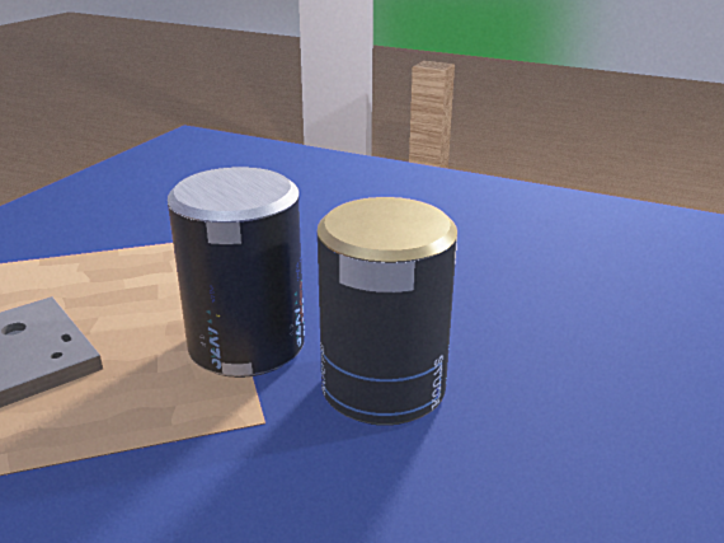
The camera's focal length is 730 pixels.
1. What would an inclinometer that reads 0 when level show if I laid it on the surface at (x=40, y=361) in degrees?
0 deg
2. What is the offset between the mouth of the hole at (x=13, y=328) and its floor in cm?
0.6 cm
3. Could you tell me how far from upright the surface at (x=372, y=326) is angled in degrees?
0 deg
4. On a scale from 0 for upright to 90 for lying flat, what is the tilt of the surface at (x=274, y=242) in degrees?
0 deg
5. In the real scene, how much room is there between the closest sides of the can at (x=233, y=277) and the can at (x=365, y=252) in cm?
2.3 cm
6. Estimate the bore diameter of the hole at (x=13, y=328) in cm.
1.5 cm
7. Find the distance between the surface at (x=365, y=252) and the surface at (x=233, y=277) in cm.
9.0 cm
